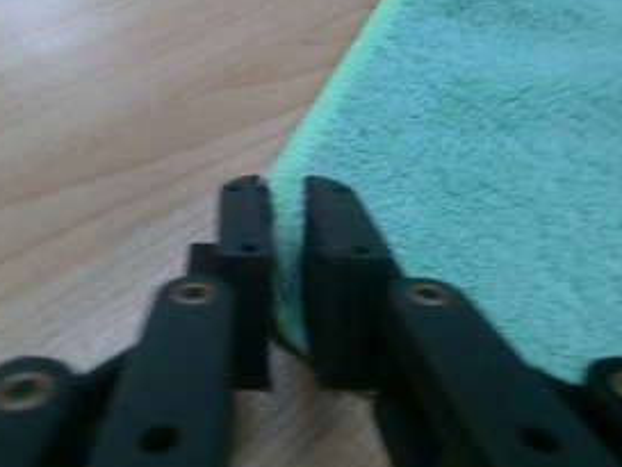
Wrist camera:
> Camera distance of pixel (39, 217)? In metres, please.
0.106
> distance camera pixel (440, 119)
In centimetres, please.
12.8
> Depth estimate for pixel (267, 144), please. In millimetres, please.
127
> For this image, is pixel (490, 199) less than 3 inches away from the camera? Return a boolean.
False
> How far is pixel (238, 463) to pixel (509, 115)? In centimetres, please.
10.6
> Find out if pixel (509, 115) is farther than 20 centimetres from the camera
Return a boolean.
False
